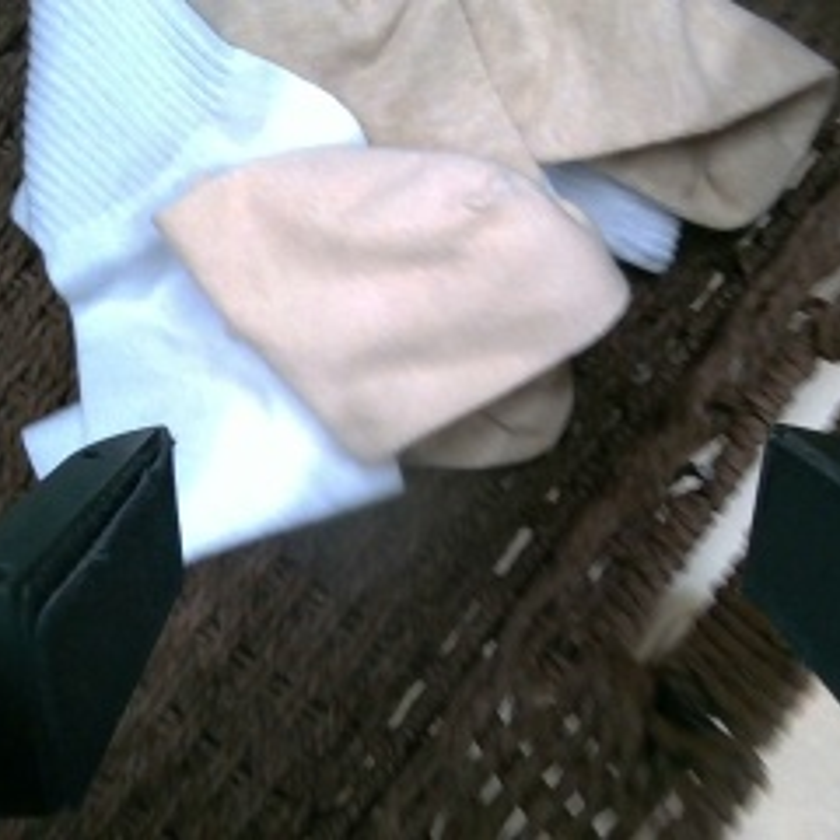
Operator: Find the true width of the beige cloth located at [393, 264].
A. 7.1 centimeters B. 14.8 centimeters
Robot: A
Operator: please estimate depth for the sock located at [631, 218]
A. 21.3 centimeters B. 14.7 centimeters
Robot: A
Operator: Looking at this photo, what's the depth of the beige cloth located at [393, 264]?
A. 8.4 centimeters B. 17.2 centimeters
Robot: B
